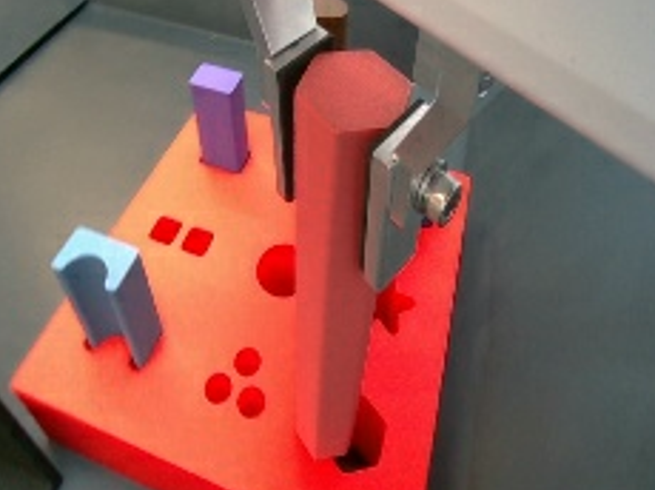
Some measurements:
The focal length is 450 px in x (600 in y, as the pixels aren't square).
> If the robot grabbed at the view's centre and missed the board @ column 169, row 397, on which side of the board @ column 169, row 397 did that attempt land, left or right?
Right
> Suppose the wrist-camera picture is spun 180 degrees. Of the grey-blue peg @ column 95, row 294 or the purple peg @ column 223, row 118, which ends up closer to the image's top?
The grey-blue peg
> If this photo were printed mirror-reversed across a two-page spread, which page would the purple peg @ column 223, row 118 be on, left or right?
Right
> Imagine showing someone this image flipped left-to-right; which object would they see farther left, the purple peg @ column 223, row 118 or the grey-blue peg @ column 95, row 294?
The purple peg
